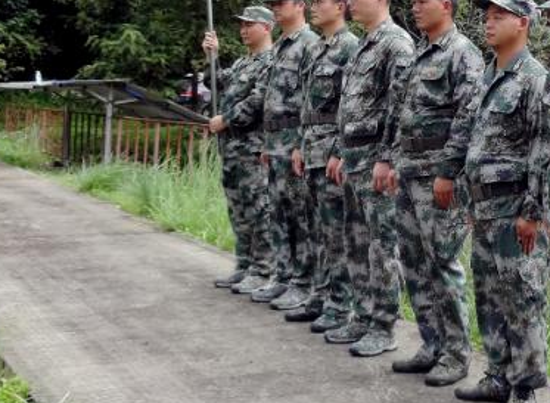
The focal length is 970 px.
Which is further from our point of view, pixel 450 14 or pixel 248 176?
pixel 248 176

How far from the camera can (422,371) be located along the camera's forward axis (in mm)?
4548

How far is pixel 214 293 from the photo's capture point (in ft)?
20.7

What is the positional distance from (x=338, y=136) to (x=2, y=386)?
1998mm

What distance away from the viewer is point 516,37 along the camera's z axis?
12.8 feet

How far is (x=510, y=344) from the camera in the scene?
3916 mm

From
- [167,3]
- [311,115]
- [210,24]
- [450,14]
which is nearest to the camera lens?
[450,14]

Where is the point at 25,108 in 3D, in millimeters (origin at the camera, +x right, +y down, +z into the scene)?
(-4793, -1824, 19324)

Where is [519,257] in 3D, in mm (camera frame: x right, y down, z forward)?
(964, 222, 3789)

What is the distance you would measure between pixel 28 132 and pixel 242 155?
1004 centimetres

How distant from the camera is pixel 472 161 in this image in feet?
12.9

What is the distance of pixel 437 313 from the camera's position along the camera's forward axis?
4451mm

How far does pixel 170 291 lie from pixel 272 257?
67 cm

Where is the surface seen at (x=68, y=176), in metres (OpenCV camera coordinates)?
(-2.58, -0.33, 12.62)

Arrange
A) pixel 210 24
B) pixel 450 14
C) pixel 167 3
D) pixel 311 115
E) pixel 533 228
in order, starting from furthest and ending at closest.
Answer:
pixel 167 3 → pixel 210 24 → pixel 311 115 → pixel 450 14 → pixel 533 228

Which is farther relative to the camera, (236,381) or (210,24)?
(210,24)

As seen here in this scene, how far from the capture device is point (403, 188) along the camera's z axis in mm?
4451

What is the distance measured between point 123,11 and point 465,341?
1131 centimetres

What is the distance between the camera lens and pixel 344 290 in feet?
17.6

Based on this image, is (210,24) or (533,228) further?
(210,24)

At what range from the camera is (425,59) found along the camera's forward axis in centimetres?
440

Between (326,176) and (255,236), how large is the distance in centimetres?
117

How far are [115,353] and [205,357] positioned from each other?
1.46 feet
